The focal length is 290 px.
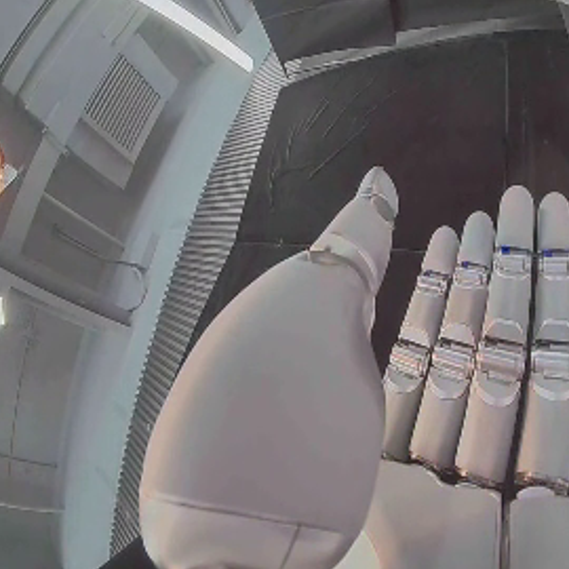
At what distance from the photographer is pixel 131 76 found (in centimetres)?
189.1

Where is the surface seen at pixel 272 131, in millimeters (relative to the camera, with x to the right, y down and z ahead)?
(-74, -600, 1361)

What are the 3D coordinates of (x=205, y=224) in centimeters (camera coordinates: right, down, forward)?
(-44.2, -26.4, 158.1)

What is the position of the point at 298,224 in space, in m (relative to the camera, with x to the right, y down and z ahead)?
(0.047, -0.175, 1.043)

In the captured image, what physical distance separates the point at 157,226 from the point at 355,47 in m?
1.646

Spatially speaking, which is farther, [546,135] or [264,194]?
[264,194]

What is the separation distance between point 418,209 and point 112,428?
7.193 ft

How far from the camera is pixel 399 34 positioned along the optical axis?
1.017m

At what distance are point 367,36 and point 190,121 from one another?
1.647 meters

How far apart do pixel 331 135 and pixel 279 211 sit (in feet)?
1.040

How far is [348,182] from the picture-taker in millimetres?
932

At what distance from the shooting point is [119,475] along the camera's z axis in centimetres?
163.6

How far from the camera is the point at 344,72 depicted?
1146 millimetres

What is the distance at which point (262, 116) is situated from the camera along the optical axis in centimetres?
149.5

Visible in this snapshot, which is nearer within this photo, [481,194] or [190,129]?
[481,194]

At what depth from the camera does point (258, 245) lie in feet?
3.878

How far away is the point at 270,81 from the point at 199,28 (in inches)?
21.56

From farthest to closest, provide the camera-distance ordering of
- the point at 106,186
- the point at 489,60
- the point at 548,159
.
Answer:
the point at 106,186 → the point at 489,60 → the point at 548,159

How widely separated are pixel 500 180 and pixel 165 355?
1659 millimetres

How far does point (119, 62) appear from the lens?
5.840ft

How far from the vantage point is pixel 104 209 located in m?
1.980

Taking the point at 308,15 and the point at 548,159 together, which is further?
the point at 308,15

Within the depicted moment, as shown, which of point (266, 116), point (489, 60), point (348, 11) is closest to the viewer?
point (489, 60)
